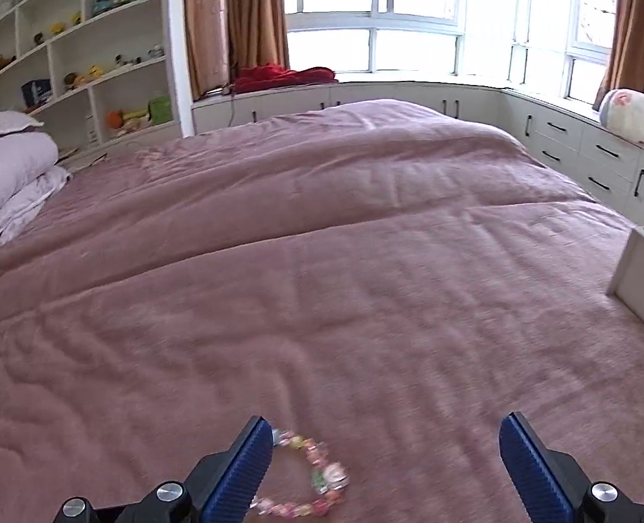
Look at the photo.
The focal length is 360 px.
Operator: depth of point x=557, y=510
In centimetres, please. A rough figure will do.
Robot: approx. 5 centimetres
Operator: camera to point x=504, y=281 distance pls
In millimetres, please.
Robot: approx. 387 millimetres
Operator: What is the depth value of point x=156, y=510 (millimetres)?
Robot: approx. 62 millimetres
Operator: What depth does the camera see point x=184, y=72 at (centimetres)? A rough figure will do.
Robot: approx. 148 centimetres
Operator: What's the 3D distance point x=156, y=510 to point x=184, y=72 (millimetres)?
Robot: approx. 1838 millimetres
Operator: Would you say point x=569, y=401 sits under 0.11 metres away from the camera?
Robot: no
